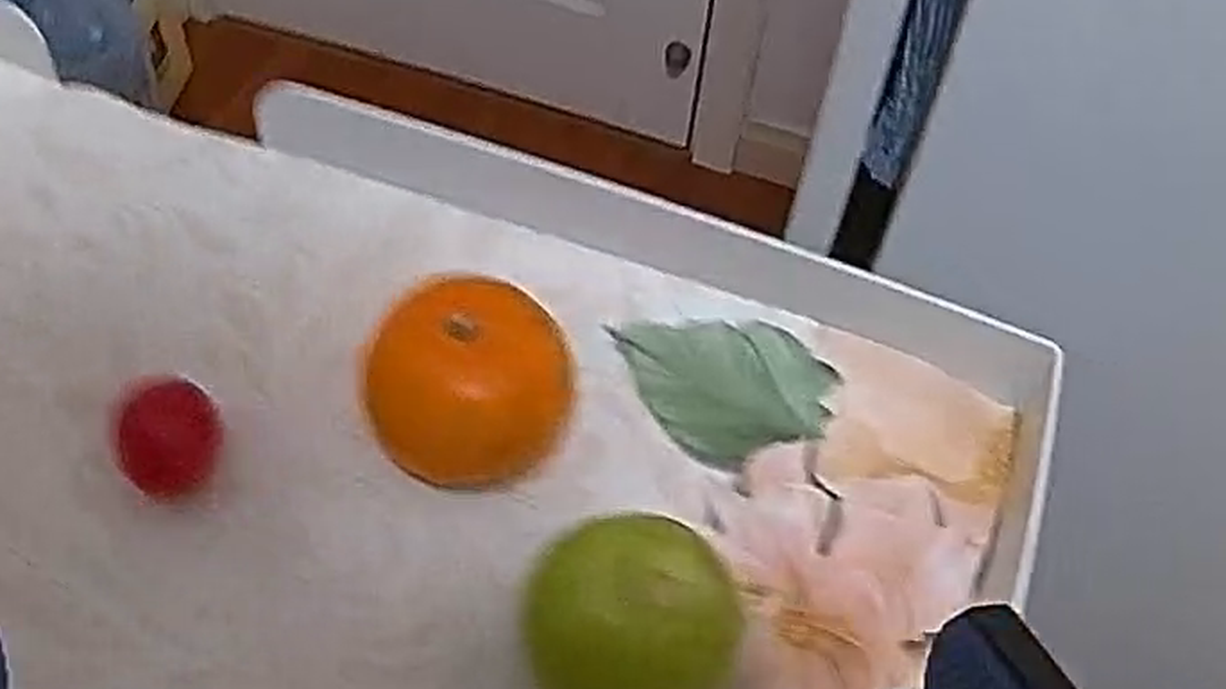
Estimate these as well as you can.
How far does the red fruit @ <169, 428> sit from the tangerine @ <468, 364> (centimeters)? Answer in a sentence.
Measured in 3D, the distance from the tangerine @ <468, 364> to the red fruit @ <169, 428> is 8.4 cm.
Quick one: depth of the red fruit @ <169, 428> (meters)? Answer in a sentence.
The range from the camera to the red fruit @ <169, 428> is 0.291 m.
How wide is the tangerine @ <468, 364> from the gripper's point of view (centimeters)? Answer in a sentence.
The width across the tangerine @ <468, 364> works out to 5.6 cm.
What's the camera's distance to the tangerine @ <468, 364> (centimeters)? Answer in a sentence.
The estimated depth of the tangerine @ <468, 364> from the camera is 28.2 cm.
